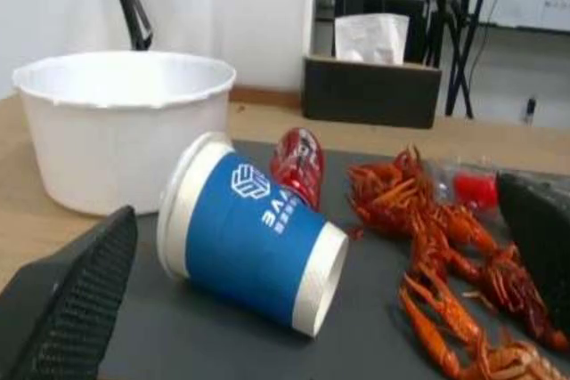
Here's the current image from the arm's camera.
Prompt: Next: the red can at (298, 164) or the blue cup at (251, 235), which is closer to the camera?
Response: the blue cup

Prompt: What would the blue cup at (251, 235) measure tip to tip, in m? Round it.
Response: 0.13 m

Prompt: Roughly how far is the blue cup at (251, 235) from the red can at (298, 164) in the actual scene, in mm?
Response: 104 mm

